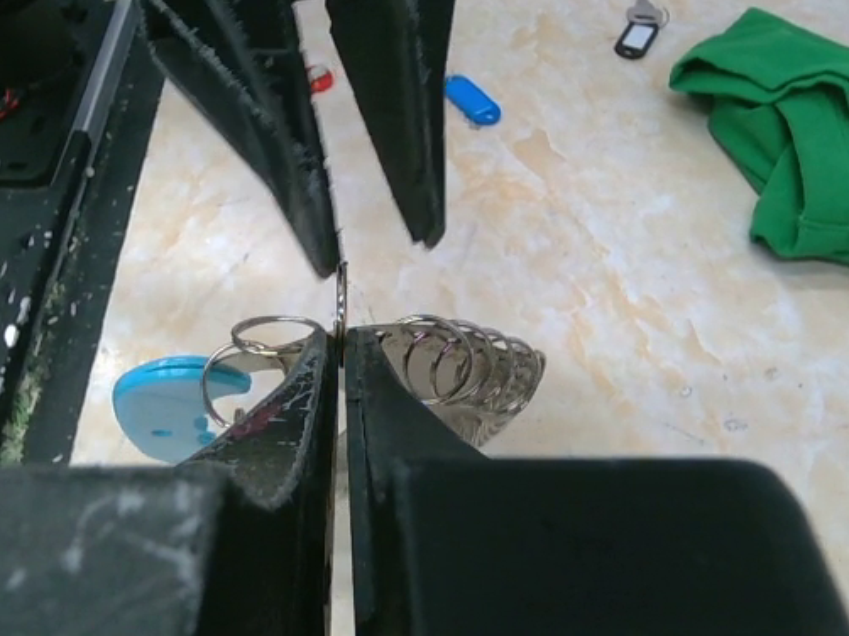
distance left right from fingers to the green cloth seen at <807, 107> (cm)? Answer in JSON. Count left as positive.
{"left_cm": -24.9}
would 11 cm of forward travel leave the gripper short of the green cloth seen at <807, 107>
Answer in JSON.
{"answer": true}
How far forward must the end effector still travel before its fingertips come level with the blue key seen at <464, 93> (cm)? Answer in JSON.
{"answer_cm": 27.9}
Relative to my gripper, is the blue key seen at <464, 93> on the left or the right? Answer in JSON.
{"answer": "right"}
